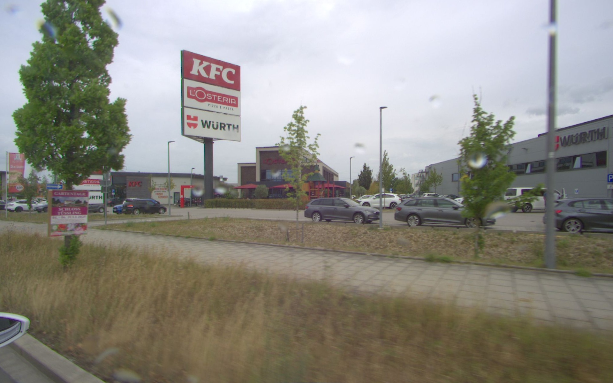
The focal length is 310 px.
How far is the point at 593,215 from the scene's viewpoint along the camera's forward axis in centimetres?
1230

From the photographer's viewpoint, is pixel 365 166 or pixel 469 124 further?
pixel 365 166

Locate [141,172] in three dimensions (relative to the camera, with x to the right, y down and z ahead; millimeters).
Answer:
(-32670, -4727, 62078)

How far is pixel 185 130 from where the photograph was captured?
4024cm

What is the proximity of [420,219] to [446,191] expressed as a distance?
1583 inches

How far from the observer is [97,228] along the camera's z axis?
1502 centimetres

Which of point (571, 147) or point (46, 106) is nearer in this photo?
point (46, 106)

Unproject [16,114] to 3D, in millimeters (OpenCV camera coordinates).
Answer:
(-5536, -1525, 5981)

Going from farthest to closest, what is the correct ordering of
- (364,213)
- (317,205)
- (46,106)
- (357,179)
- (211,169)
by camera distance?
(357,179) → (211,169) → (317,205) → (364,213) → (46,106)

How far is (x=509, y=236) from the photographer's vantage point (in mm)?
12899

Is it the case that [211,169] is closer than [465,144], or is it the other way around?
[465,144]

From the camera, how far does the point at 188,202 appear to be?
5386cm

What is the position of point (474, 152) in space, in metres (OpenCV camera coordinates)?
(5.12, -1.31, 9.54)

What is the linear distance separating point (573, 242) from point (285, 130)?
1199 cm

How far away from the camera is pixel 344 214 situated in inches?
702

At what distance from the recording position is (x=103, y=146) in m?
6.02

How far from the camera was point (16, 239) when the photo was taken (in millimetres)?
9638

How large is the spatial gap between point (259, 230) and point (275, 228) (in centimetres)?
92

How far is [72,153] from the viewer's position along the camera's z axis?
618cm

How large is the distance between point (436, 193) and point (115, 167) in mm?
55833

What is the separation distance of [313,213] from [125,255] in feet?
43.2

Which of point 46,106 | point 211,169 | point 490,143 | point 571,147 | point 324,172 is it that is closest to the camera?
point 46,106

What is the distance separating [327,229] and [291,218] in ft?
22.7
